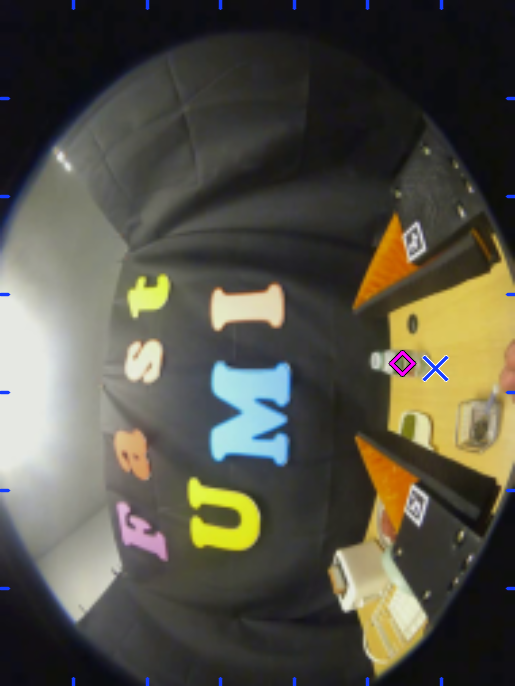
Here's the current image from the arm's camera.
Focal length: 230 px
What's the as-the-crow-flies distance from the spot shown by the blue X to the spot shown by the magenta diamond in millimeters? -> 129
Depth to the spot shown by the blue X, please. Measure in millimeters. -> 380
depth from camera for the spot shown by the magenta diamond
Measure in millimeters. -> 387
